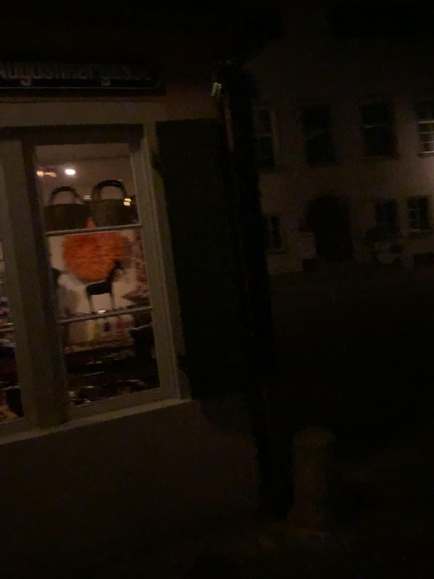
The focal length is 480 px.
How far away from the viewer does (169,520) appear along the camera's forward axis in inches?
106

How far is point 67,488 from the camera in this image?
2492 millimetres

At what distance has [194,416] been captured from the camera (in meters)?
2.71

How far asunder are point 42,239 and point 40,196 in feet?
0.73

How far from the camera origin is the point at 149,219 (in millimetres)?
2670

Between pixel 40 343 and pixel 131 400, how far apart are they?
1.95ft

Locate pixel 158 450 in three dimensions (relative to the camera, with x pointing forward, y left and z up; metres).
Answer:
(2.65, 0.32, -0.92)

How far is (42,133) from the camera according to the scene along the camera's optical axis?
2.49m

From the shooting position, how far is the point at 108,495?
256cm

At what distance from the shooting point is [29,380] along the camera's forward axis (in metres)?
2.50

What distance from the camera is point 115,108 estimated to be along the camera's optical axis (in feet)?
8.46

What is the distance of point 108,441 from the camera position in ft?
8.41

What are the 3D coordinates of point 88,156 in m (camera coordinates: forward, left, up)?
(3.93, 1.04, 1.04)

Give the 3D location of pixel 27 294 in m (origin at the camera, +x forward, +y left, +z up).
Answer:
(2.50, 0.98, -0.06)
